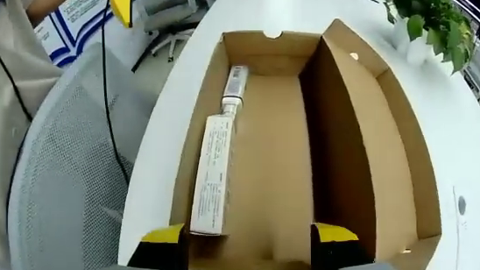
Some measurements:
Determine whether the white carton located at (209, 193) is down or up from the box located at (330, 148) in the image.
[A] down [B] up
A
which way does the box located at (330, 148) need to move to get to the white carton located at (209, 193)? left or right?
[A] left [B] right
A
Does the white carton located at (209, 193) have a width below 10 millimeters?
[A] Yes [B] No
B
